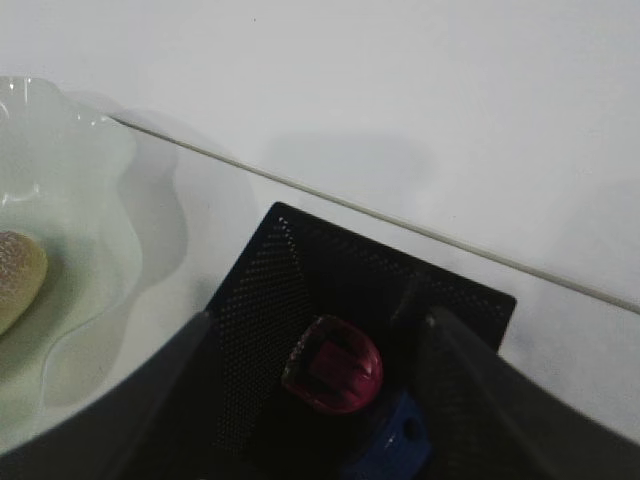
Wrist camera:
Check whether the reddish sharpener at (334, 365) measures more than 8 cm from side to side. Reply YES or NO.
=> NO
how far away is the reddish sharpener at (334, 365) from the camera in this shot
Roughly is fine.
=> 21 cm
